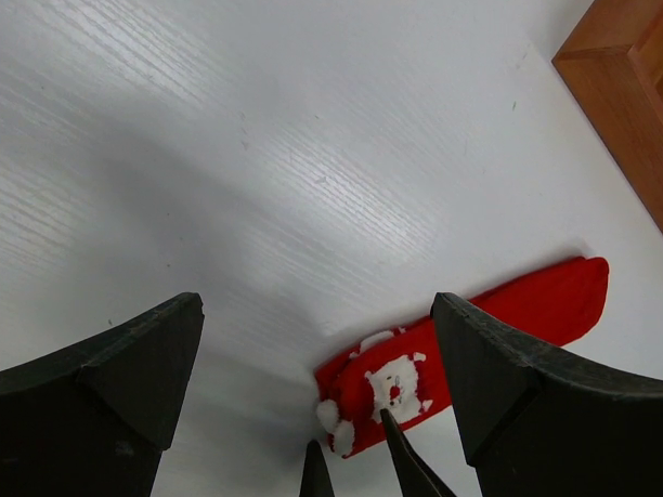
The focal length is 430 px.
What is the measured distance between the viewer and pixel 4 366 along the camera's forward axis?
19.4 cm

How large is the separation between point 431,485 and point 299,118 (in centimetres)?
19.3

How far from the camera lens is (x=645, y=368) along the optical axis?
421 mm

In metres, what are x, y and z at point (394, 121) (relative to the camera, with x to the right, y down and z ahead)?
(0.035, -0.070, 0.236)

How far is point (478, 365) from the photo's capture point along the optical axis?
106 mm

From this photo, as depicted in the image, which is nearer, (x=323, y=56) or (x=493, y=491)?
(x=493, y=491)

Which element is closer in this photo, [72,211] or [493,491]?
[493,491]

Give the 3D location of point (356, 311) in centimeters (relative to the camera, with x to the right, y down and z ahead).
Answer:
(1.6, 3.9, 26.4)

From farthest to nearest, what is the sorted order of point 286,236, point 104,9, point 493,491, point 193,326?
point 286,236 → point 104,9 → point 193,326 → point 493,491

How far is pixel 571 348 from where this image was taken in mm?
363

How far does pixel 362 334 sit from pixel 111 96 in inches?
7.42

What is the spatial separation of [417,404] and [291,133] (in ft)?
0.643

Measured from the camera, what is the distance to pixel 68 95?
17.5 cm

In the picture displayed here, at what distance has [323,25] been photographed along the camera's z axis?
0.206 m

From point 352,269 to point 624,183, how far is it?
23.7 cm

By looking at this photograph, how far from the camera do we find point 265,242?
0.227m

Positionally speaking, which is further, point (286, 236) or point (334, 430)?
point (334, 430)

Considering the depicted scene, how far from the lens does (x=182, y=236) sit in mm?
210

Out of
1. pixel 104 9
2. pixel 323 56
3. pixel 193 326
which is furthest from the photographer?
pixel 323 56

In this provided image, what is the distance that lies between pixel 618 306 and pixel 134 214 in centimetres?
39.5

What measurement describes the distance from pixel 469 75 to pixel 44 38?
209mm

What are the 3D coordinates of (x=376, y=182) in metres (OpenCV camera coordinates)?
(0.026, -0.038, 0.243)

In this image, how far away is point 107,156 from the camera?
18.6cm
